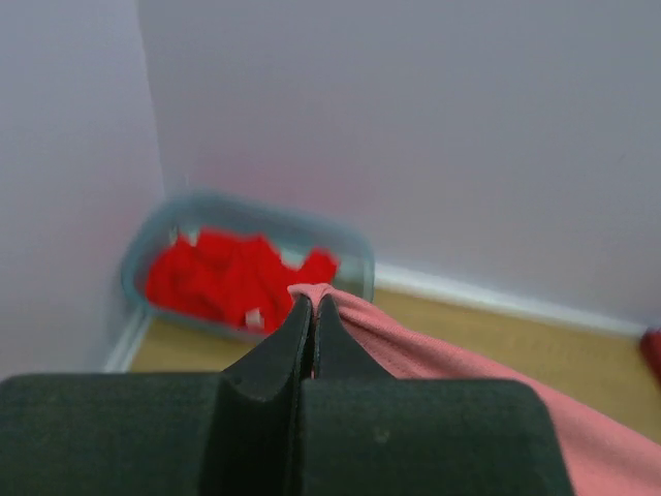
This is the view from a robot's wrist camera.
Let me know whether the spot at pixel x=345, y=152 is farther from the camera than 10 in. Format: JSON
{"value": true}
the camera and the translucent blue-grey tub at x=351, y=258 less than 40 in apart? Format: JSON
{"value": true}
The spot at pixel x=616, y=284 or the spot at pixel x=527, y=100, farther from camera? Format: JSON
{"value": "spot at pixel x=616, y=284"}
From where this photo was taken, how far away is the spot at pixel x=517, y=193? Give it in inches. Format: JSON
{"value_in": 24.0}
Where along the depth axis is the spot at pixel x=461, y=324, counting from the camera? Give it in inches. Format: JSON
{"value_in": 26.6}
Range to the spot at pixel x=41, y=196? Give it in inches. Format: JSON
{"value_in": 15.1}
Distance of the spot at pixel x=4, y=354 from the lens? Give it in inches. Format: JSON
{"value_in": 15.0}
If you stretched a string from the translucent blue-grey tub at x=351, y=258 straight to the spot at pixel x=461, y=324, how long would it be? Give it in inches. Format: JSON
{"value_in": 8.4}
